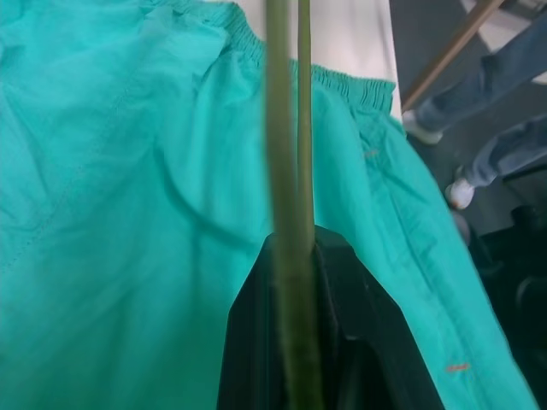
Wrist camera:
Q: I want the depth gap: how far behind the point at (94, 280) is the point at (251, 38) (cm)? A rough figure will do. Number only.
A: 9
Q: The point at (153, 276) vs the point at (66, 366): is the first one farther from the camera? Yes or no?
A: Yes.
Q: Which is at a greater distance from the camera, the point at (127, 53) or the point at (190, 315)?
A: point at (127, 53)
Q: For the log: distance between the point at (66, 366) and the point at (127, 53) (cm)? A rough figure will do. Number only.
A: 16
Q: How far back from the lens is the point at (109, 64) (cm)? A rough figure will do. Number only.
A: 18
